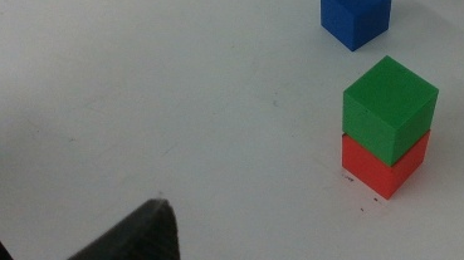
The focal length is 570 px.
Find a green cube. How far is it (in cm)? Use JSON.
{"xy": [389, 99], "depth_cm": 40.3}
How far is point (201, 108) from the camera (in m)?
0.531
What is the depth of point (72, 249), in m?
0.446
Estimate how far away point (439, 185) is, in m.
0.485
